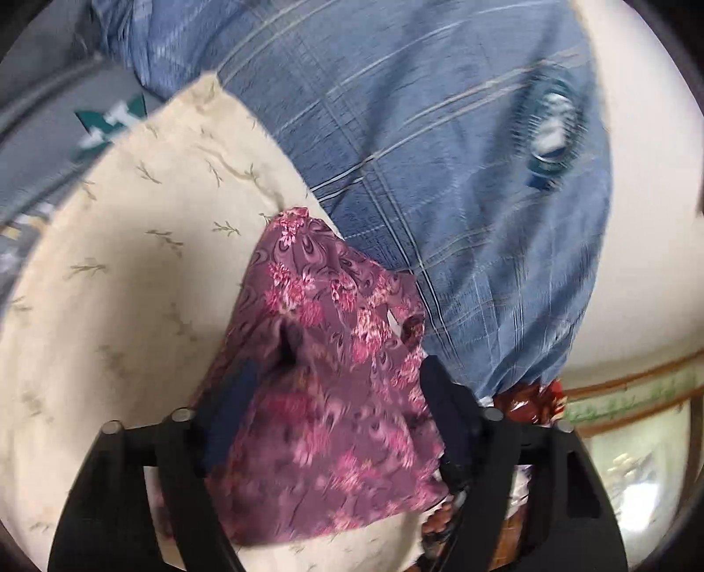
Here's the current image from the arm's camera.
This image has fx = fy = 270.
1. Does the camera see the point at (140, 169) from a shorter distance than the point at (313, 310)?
Yep.
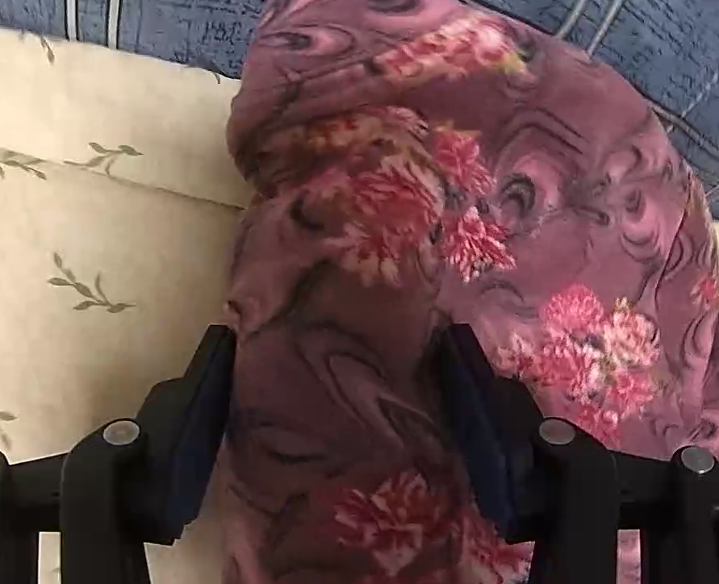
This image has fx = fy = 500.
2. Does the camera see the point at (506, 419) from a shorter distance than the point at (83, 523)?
Nope.
